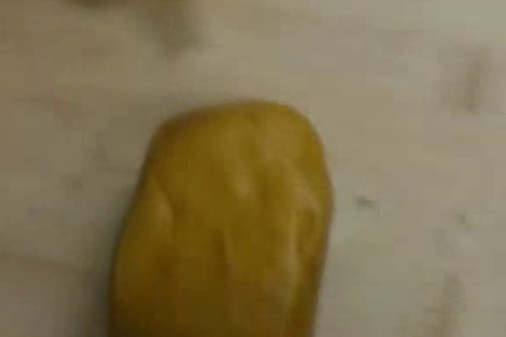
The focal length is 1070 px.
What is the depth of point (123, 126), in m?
0.32
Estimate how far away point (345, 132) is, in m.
0.32
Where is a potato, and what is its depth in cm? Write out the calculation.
Location: (219, 259)
Edges: (116, 258), (319, 280)
Size in the image = sqrt((319 - 116)^2 + (280 - 258)^2) = 204 px
True size: about 5.0 cm
Depth = focal length * true size / size in the image = 1070 * 5.0 / 204 = 26.2 cm
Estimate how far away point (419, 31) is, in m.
0.32
